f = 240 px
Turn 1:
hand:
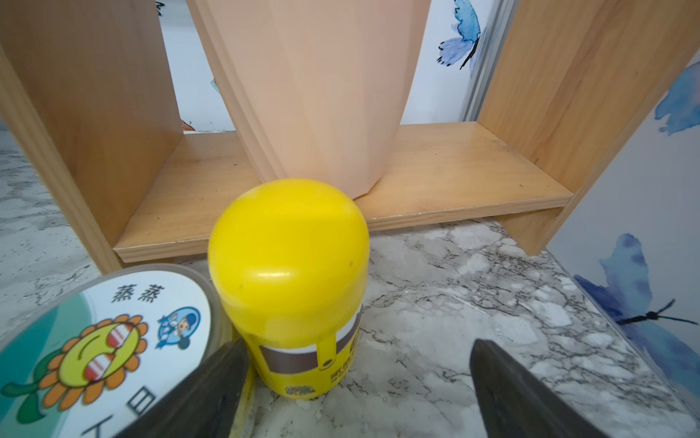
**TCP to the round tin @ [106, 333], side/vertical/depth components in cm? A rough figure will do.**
10 left; 1 up; 0 forward

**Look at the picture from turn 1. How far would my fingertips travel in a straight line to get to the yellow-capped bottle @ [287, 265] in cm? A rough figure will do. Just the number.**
4

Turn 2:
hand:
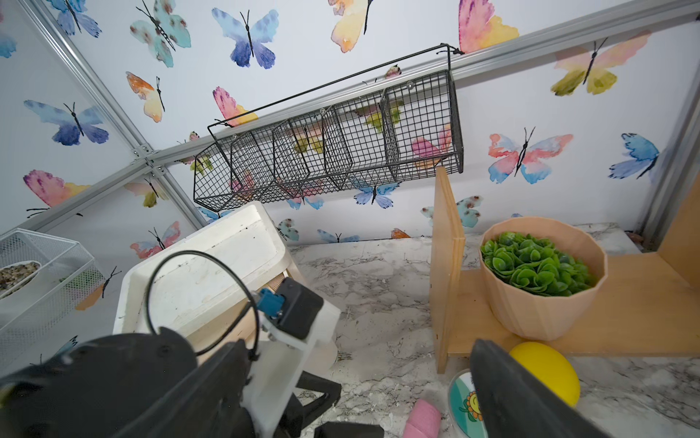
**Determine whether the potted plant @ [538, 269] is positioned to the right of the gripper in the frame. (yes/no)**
Yes.

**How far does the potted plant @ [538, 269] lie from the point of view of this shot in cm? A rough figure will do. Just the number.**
30

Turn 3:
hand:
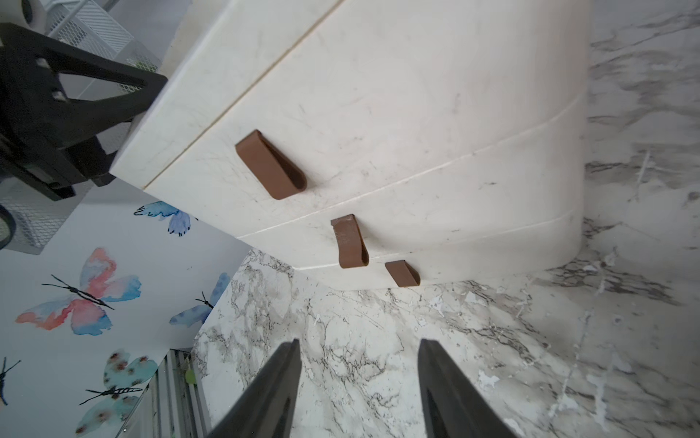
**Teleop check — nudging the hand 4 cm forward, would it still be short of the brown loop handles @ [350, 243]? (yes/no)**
Yes.

